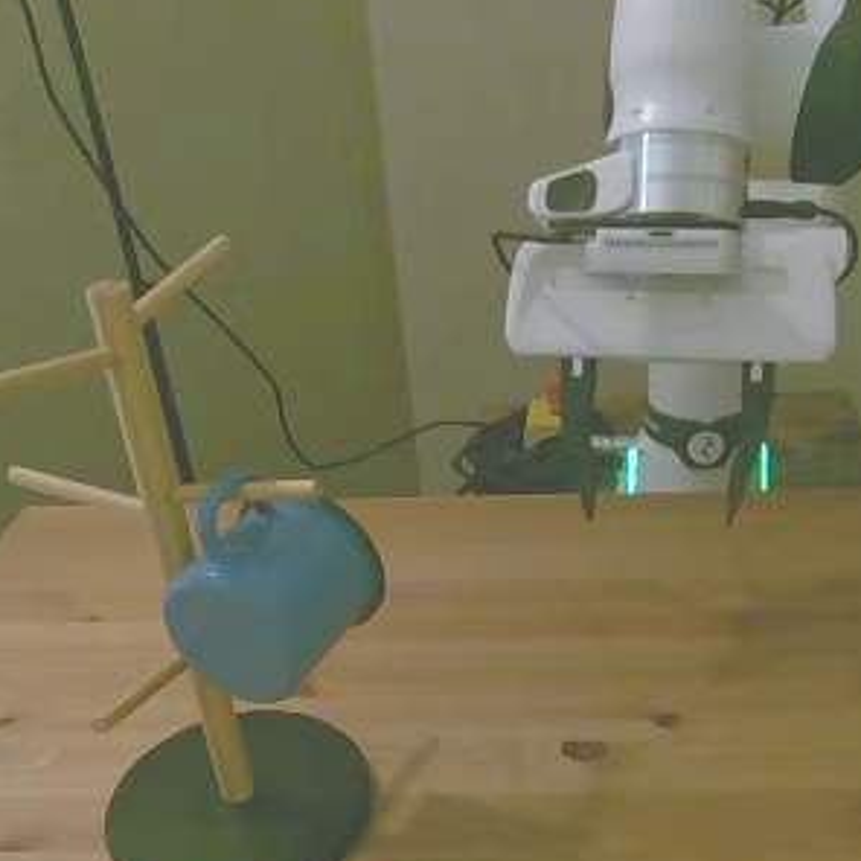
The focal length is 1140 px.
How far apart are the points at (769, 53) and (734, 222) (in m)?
0.135
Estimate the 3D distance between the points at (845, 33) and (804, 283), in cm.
18.1
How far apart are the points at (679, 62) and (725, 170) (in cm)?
6.4
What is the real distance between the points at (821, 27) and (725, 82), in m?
0.127
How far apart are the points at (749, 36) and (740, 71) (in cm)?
2.0
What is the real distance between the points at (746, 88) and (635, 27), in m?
0.072
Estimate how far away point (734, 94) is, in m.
0.651
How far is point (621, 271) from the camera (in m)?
0.686
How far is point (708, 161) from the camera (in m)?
0.645
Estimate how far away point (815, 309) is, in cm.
66.3
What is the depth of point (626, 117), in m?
0.662
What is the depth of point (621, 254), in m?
0.681
